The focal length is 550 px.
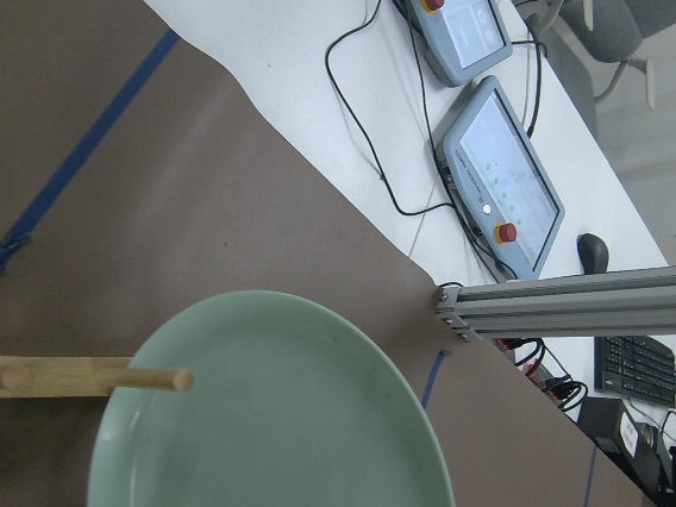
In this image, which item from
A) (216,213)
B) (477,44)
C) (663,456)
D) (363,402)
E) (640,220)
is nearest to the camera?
(363,402)

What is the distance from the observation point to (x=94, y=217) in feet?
1.186

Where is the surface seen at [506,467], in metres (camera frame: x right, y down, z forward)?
(0.198, 0.252, 0.650)

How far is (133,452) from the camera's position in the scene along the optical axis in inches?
10.79

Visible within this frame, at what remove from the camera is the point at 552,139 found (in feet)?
3.539

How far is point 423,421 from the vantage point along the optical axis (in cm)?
21.4

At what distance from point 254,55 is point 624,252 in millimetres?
1006

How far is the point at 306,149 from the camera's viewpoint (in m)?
0.641

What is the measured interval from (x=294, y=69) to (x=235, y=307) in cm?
46.4

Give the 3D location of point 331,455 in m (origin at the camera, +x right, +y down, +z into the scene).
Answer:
(-0.003, 0.085, 0.232)

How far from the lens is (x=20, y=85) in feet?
1.121

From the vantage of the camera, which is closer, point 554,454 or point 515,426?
point 515,426

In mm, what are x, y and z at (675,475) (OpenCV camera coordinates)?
(754, 496, 1233)

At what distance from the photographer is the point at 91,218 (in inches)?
14.18

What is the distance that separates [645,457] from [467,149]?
28.33 inches

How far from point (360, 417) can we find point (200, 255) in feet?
0.730

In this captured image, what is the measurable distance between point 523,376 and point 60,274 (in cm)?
55.9

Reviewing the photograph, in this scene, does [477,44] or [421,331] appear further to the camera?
[477,44]

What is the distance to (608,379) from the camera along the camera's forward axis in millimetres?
1087

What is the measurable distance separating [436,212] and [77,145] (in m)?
0.533

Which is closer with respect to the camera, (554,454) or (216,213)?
(216,213)

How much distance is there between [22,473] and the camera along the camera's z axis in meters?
0.312

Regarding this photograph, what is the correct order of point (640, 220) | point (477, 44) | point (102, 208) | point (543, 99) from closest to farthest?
point (102, 208) < point (477, 44) < point (543, 99) < point (640, 220)
